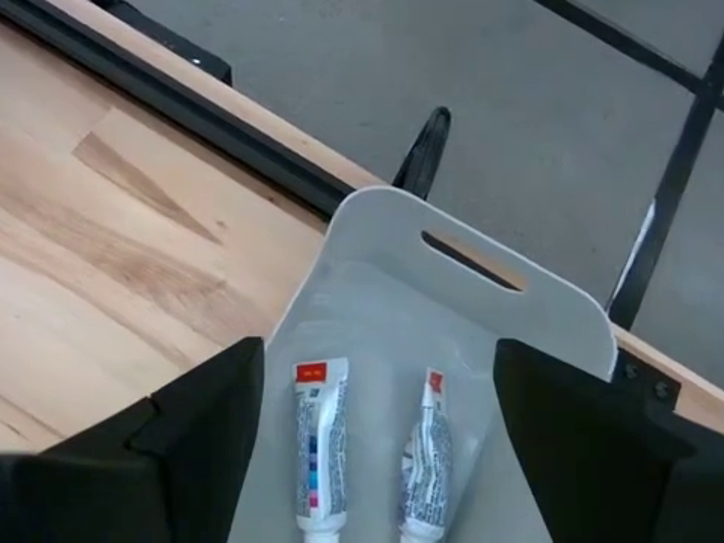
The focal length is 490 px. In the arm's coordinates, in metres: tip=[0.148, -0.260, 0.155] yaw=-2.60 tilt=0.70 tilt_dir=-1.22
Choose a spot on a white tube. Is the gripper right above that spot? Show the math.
White tube: pixel (319, 376)
Going straight down, the gripper lands at: (309, 403)
Gap right in the image: about 0.006 m
Gap up in the image: about 0.014 m
Image right, in the arm's axes = (cos(yaw), sin(yaw)) = (cos(-2.60), sin(-2.60)) = (-0.857, -0.516)
Image up, in the arm's axes = (-sin(yaw), cos(yaw)) = (0.516, -0.857)
Move = gap right * image right + gap up * image up = 0.006 * (-0.857, -0.516) + 0.014 * (0.516, -0.857) = (0.002, -0.015) m
New position = tip + move = (0.148, -0.260) + (0.002, -0.015) = (0.150, -0.275) m
Distance to move = sqrt(0.002^2 + (-0.015)^2) = 0.015 m
Lined up (within 0.02 m)? 0.015 < 0.02, so yes
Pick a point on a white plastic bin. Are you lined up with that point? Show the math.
White plastic bin: pixel (395, 308)
Going straight down, the gripper lands at: (309, 403)
Gap right in the image: about 0.052 m
Gap up in the image: about 0.056 m
Image right, in the arm's axes = (cos(yaw), sin(yaw)) = (cos(-2.60), sin(-2.60)) = (-0.857, -0.516)
Image up, in the arm's axes = (-sin(yaw), cos(yaw)) = (0.516, -0.857)
Move = gap right * image right + gap up * image up = 0.052 * (-0.857, -0.516) + 0.056 * (0.516, -0.857) = (-0.016, -0.075) m
New position = tip + move = (0.148, -0.260) + (-0.016, -0.075) = (0.132, -0.335) m
Distance to move = sqrt((-0.016)^2 + (-0.075)^2) = 0.077 m
Lined up (within 0.02 m)? 0.077 >= 0.02, so no
